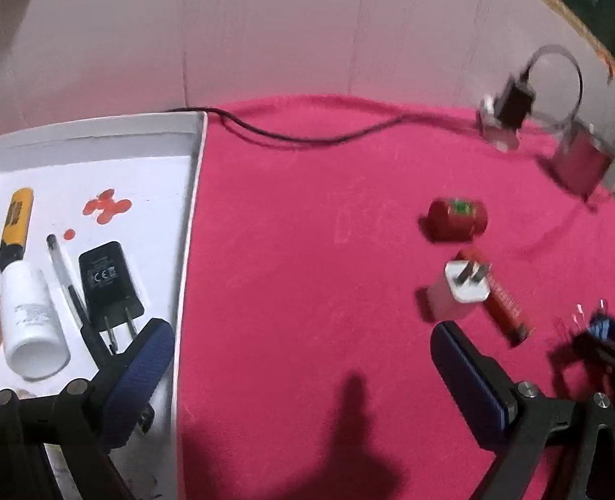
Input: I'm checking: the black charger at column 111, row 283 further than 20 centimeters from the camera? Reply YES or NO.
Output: NO
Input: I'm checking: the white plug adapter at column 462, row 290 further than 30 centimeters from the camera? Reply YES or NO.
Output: NO
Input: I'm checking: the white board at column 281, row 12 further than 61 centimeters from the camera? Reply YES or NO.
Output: NO
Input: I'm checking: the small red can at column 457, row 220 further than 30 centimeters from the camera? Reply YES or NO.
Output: NO
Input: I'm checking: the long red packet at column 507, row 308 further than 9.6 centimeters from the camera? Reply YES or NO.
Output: YES
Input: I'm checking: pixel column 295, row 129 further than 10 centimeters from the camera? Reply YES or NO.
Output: YES
